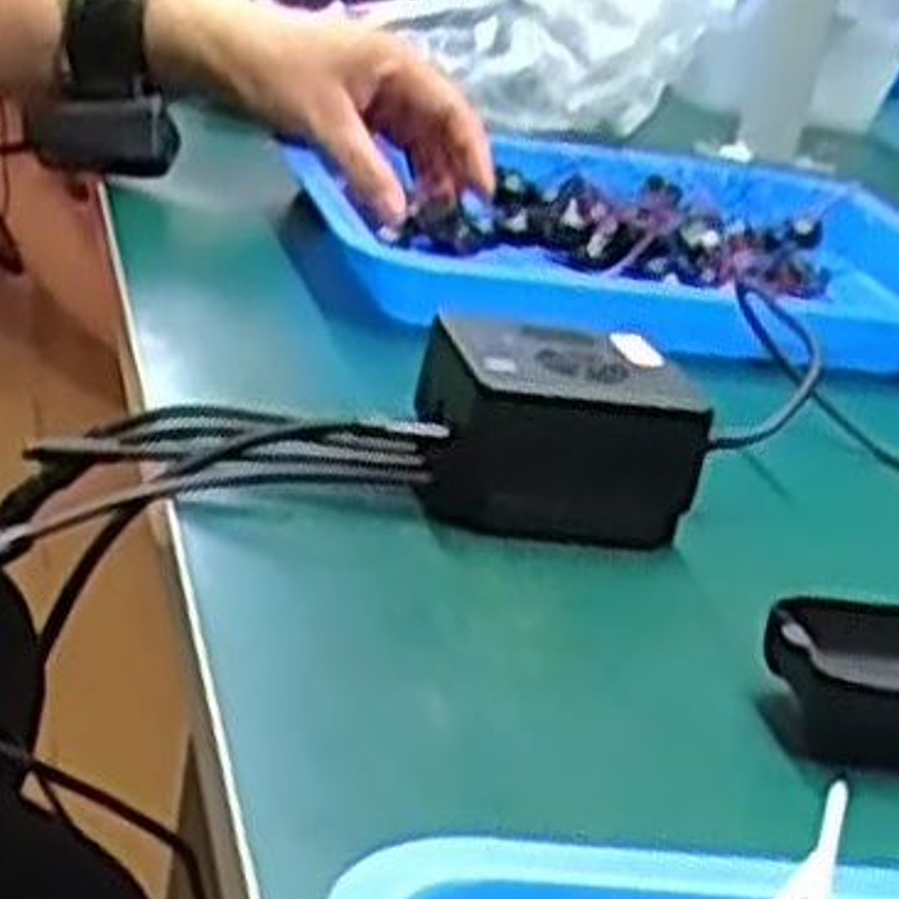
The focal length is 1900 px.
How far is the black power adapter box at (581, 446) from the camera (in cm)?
61.1
